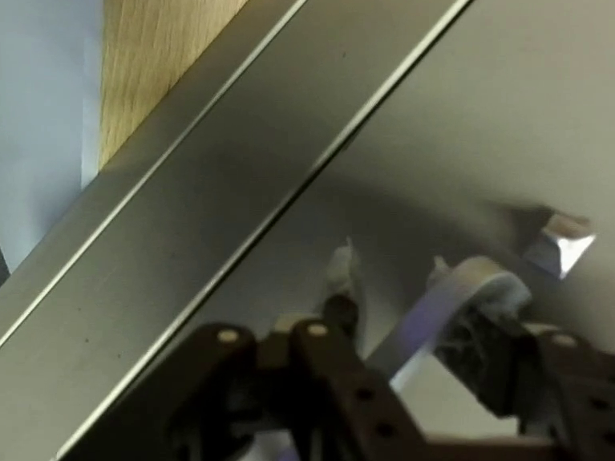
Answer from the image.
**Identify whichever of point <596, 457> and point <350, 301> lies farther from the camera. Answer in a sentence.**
Between point <596, 457> and point <350, 301>, the one lying at greater depth is point <350, 301>.

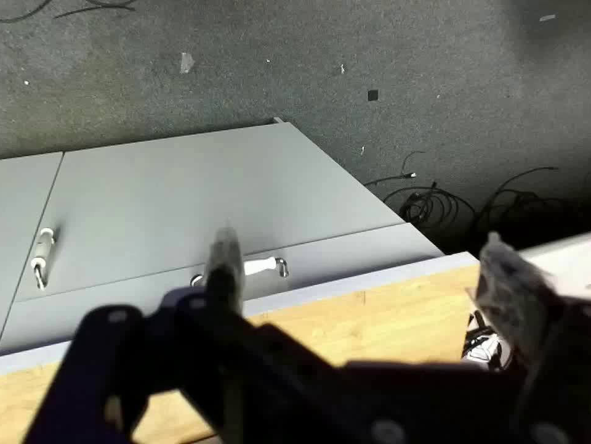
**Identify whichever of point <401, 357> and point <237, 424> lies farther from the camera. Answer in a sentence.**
Between point <401, 357> and point <237, 424>, the one lying at greater depth is point <401, 357>.

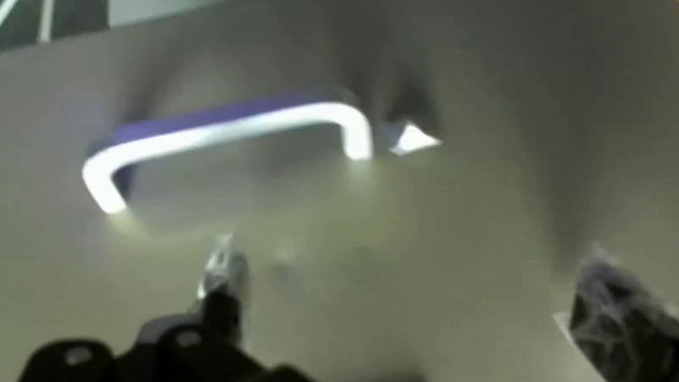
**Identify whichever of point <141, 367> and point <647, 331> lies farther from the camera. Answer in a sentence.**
Between point <141, 367> and point <647, 331>, the one lying at greater depth is point <647, 331>.

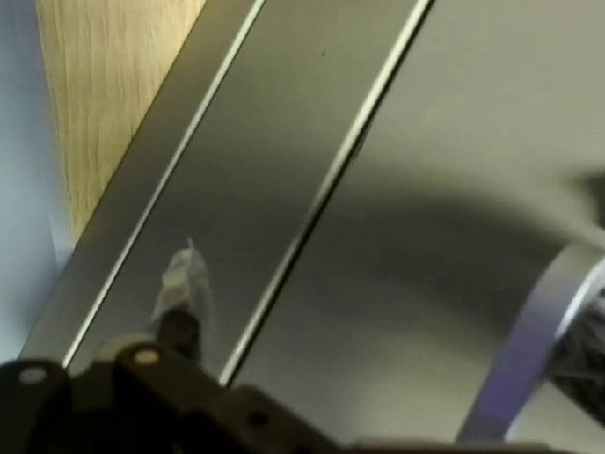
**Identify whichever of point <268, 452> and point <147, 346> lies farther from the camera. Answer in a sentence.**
Between point <268, 452> and point <147, 346>, the one lying at greater depth is point <147, 346>.

